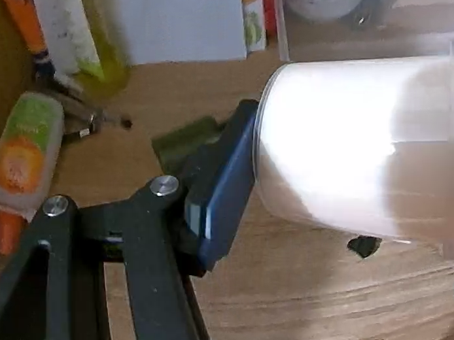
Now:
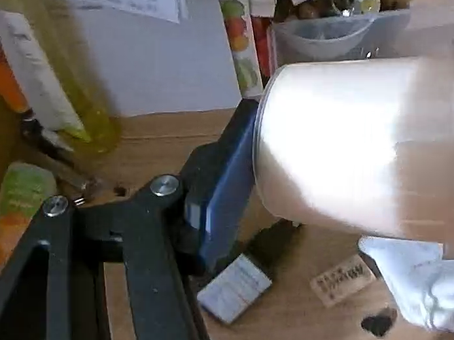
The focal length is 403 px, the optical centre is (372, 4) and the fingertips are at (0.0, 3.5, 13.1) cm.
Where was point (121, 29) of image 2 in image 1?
out of view
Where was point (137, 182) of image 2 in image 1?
[143, 119]
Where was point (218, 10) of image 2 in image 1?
out of view
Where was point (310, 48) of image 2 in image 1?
[310, 9]
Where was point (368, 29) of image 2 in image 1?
out of view
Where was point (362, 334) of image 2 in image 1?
[348, 255]
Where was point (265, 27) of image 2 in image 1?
out of view
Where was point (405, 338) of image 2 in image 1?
[390, 261]
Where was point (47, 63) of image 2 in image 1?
out of view
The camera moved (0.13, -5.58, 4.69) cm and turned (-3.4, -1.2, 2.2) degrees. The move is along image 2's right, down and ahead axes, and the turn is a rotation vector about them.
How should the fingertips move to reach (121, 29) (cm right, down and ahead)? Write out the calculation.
Match in image 1: out of view, so can't triangulate
Depth ≈ 25.8 cm
Right of the camera ≈ -18.8 cm
Down from the camera ≈ 1.8 cm
From the fingertips = (right, down, depth) − fingertips = (-18.8, 1.8, 25.8) − (0.0, 3.5, 13.1) = (-18.8, -1.7, 12.7) cm
If I closed now, would that point be between the fingertips? no
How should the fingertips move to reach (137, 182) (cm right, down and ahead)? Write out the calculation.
Match in image 1: (143, 119)
Lens distortion: too large to triangulate
Depth ≈ 26.0 cm
Right of the camera ≈ -18.9 cm
Down from the camera ≈ 14.3 cm
From the fingertips = (right, down, depth) − fingertips = (-18.9, 14.3, 26.0) − (0.0, 3.5, 13.1) = (-18.9, 10.8, 12.9) cm
If I closed now, would that point be between the fingertips? no
